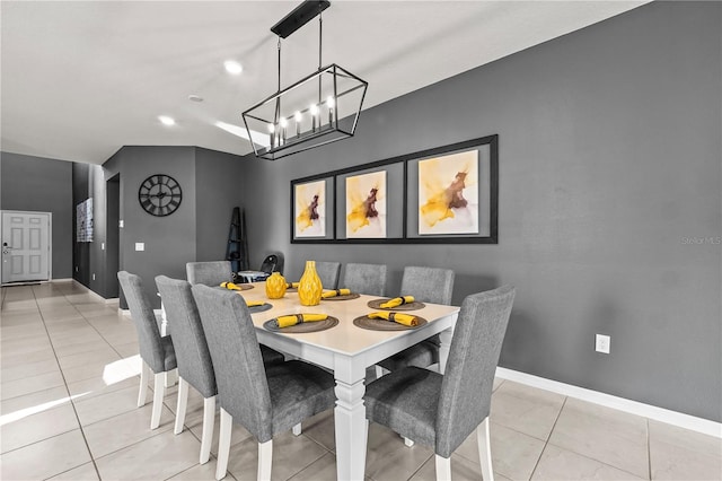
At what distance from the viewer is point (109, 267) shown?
582cm

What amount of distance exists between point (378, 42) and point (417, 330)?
6.71ft

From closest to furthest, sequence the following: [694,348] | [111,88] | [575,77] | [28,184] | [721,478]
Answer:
[721,478] → [694,348] → [575,77] → [111,88] → [28,184]

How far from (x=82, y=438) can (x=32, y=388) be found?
1.11 metres

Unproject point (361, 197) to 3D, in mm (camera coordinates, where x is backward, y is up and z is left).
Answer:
(-3631, 478, -6)

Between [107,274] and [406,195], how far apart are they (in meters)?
5.63

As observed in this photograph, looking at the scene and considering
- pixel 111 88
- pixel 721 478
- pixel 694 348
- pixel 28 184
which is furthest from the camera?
pixel 28 184

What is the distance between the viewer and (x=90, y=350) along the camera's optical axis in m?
3.35

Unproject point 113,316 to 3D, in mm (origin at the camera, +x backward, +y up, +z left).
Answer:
(-4816, -1111, 3613)

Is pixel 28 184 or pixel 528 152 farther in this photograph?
pixel 28 184

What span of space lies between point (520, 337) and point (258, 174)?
13.9ft

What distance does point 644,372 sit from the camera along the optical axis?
6.81 feet

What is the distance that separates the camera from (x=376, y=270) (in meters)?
2.78

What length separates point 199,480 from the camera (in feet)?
5.01

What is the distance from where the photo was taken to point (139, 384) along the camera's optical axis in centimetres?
260

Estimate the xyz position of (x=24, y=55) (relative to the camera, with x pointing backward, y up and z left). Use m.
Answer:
(-2.53, 1.41, 2.58)

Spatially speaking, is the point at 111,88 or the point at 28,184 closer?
the point at 111,88

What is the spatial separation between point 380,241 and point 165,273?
3551mm

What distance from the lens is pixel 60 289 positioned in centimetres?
750

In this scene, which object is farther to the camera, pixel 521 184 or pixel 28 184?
pixel 28 184

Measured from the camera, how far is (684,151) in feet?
6.43

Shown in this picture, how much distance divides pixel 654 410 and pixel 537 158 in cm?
179

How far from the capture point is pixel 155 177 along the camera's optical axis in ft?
16.2
